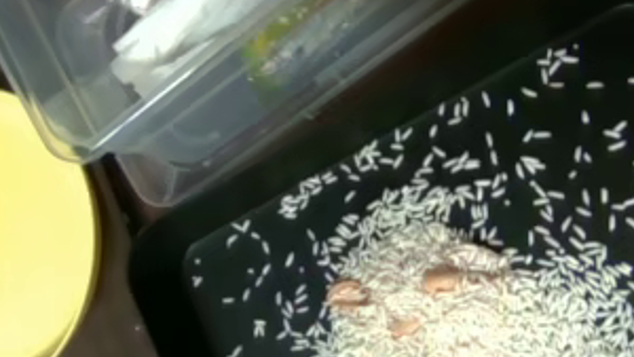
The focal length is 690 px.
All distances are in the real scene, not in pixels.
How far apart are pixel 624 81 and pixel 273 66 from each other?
5.82 inches

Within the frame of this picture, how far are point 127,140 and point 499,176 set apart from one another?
163mm

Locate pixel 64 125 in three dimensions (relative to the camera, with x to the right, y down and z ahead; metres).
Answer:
(-0.106, -0.023, 0.280)

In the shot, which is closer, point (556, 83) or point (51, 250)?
point (556, 83)

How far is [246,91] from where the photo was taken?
1.074ft

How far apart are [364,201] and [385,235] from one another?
0.062 feet

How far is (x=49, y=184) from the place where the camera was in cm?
37.9

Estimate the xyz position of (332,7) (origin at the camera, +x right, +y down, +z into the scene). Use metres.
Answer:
(0.006, -0.075, 0.315)

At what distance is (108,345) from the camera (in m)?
0.359

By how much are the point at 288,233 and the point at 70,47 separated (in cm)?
14.4

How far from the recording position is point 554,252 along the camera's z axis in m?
0.305

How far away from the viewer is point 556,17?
0.314 meters

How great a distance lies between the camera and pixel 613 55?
1.020 feet

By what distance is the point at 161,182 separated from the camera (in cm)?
36.1

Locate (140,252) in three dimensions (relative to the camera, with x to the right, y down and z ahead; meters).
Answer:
(-0.088, 0.037, 0.332)

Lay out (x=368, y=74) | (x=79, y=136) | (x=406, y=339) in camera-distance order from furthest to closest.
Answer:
(x=368, y=74) → (x=406, y=339) → (x=79, y=136)

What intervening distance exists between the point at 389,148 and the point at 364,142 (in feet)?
0.040

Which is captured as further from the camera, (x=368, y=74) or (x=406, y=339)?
(x=368, y=74)

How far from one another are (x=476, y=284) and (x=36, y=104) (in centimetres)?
20.5

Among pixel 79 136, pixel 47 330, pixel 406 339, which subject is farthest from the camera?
pixel 47 330

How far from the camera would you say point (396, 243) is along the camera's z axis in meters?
0.324

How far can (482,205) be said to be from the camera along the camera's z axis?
1.036ft
